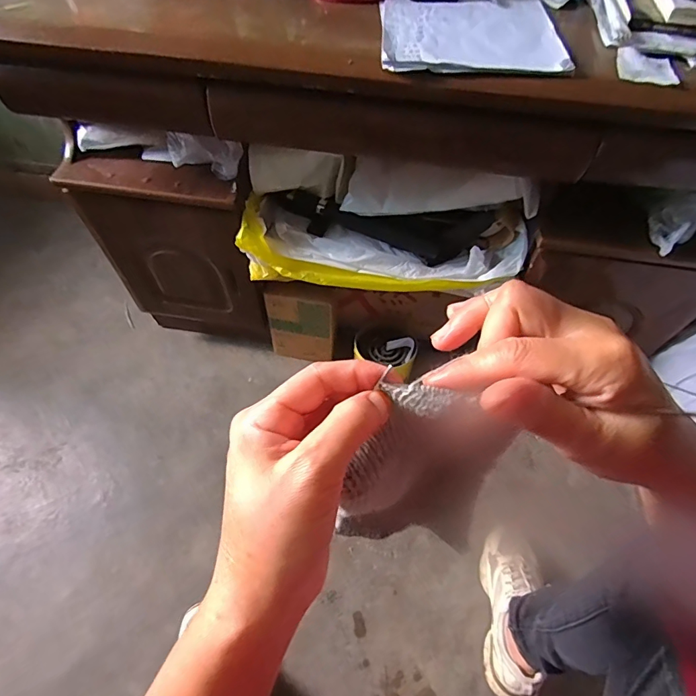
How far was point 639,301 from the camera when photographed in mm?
809

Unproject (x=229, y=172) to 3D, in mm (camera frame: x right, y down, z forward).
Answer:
(-187, -277, 694)

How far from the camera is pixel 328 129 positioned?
1.916 feet

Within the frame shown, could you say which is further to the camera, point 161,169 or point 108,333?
point 108,333

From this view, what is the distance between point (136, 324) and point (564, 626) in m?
1.072

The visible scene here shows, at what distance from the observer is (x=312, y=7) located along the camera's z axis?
1.910 ft

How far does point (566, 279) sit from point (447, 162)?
38.0 cm

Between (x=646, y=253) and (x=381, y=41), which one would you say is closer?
(x=381, y=41)

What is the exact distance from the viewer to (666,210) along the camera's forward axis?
63.8cm

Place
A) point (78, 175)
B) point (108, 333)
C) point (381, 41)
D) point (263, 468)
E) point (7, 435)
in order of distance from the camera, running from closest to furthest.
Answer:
point (263, 468), point (381, 41), point (78, 175), point (7, 435), point (108, 333)

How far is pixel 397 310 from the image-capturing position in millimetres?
981

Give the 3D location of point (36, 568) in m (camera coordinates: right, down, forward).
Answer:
(-0.561, 0.396, 0.793)

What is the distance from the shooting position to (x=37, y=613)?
2.486ft

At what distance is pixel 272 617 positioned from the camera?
0.184 meters

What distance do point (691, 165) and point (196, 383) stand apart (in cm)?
96.4

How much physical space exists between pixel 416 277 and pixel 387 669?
647 millimetres

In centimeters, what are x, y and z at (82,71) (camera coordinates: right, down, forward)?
(-33.1, -34.5, 54.9)

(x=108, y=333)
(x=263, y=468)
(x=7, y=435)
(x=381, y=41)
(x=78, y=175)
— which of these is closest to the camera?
(x=263, y=468)

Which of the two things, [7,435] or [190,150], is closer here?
[190,150]

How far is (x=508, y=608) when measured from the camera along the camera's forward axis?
0.678 metres

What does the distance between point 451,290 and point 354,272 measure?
16.9cm

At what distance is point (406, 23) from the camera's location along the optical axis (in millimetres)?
547

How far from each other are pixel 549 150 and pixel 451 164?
0.419 feet
